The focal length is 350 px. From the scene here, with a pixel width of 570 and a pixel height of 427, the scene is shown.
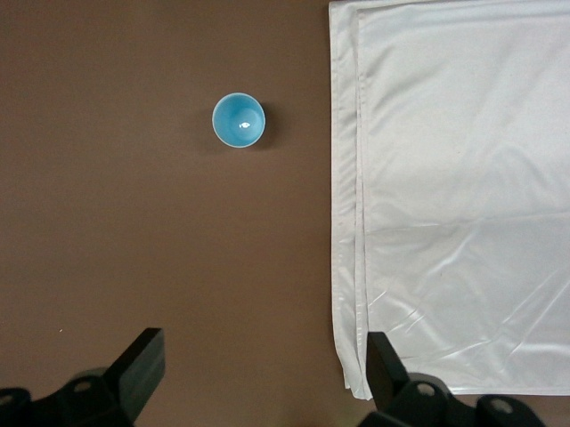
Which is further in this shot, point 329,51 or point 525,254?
point 525,254

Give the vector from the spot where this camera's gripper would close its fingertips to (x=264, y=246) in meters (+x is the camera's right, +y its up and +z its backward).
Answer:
(-0.032, 0.010, -0.446)

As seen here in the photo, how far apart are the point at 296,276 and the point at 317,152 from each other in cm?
22.0

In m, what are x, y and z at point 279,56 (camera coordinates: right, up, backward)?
(-0.014, 0.258, -0.550)

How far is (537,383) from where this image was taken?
2.119 feet

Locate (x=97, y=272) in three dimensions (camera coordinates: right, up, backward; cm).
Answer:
(-34.8, -10.1, -62.6)

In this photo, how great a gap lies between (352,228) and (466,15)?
377 mm

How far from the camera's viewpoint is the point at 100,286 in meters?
0.632

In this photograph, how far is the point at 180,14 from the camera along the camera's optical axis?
54.1 cm

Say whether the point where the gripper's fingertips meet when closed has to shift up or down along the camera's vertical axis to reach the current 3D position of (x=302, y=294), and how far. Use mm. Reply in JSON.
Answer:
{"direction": "down", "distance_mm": 77}

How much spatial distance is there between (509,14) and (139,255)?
2.379ft

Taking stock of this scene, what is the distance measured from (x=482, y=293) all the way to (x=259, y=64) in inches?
21.76

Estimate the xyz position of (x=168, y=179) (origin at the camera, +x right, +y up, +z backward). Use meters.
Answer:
(-0.204, 0.065, -0.591)

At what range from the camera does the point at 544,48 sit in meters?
0.537

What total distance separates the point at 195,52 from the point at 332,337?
0.547 meters

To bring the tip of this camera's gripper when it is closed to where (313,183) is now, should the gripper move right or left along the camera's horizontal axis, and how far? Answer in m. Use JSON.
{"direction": "right", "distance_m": 0.055}

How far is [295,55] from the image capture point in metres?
0.549

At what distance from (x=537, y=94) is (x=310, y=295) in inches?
19.72

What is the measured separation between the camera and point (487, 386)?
2.132ft

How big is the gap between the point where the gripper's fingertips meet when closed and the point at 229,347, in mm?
528

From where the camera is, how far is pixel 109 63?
557 millimetres

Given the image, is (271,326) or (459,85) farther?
(271,326)

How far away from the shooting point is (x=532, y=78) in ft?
1.790

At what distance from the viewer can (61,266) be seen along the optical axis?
0.626 m
